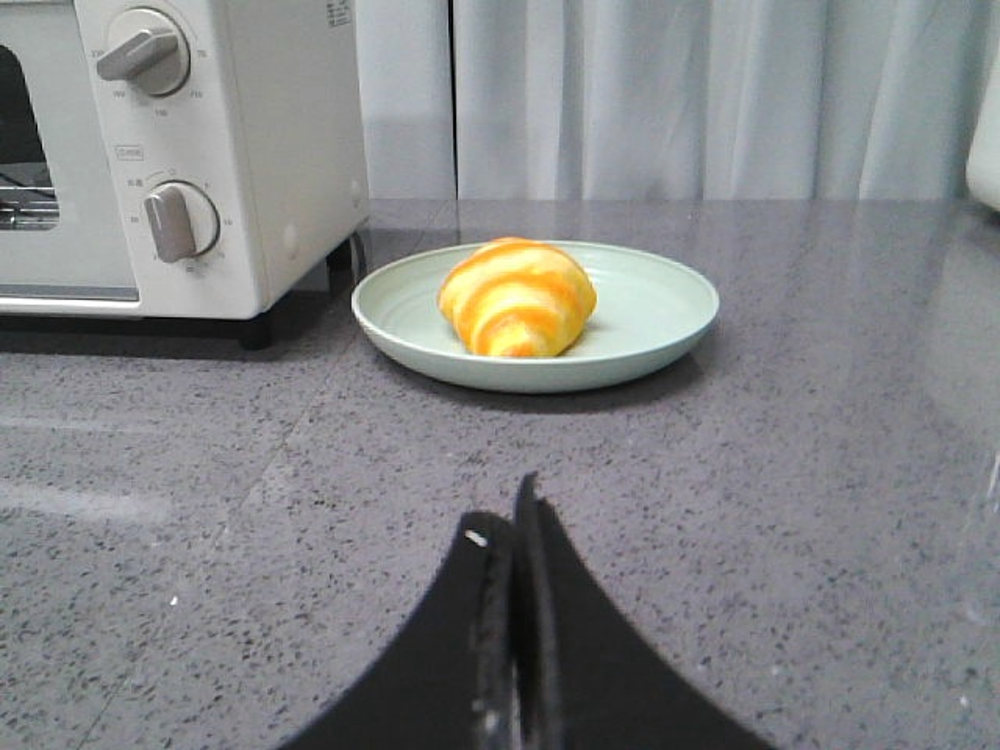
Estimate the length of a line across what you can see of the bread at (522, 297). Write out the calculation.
True size ≈ 7.4 cm
Endpoints: (464, 342), (574, 259)
Size in pixels = √((574 - 464)² + (342 - 259)²) = 138 px
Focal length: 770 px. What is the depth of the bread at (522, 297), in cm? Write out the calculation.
Distance from the camera = focal length · true size / size in pixels = 770 · 7.4 / 138 = 41.3 cm
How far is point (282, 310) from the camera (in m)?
0.48
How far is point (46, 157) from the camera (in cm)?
36.7
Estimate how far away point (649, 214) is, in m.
0.69
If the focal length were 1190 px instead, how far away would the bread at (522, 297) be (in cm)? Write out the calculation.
Distance from the camera = focal length · true size / size in pixels = 1190 · 7.4 / 138 = 63.8 cm
